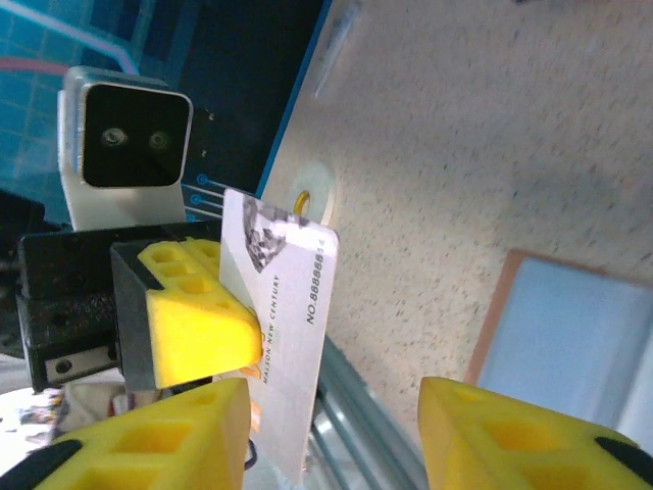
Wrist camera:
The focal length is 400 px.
Input: left shift needed to align gripper with the thin pale plastic credit card seen at column 281, row 305?
Output: Yep.
Input: Measured only along the gripper's pointing direction, how far away from the fingertips is the thin pale plastic credit card seen at column 281, row 305 in cm?
Output: About 3.2cm, forward only.
Input: Vertically, in the tool's frame, how far is it from the tool tip's line to the thin pale plastic credit card seen at column 281, row 305 in cm?
Output: Should be 0.4cm up.
